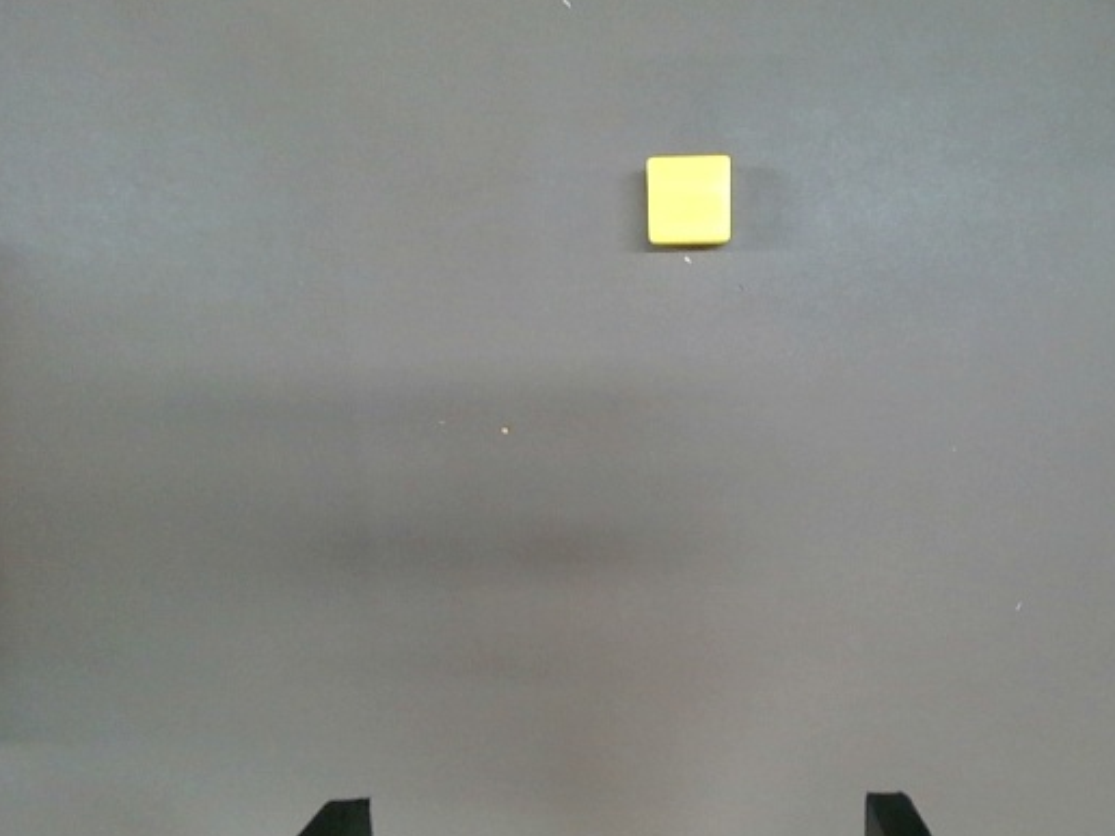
Before the grasp: does the bright yellow block at (686, 184) fit within a 1.5 inches grip aperture?
Answer:
No
depth of the bright yellow block at (686, 184)
Measure in inches. No need to be exact.
Answer:
20
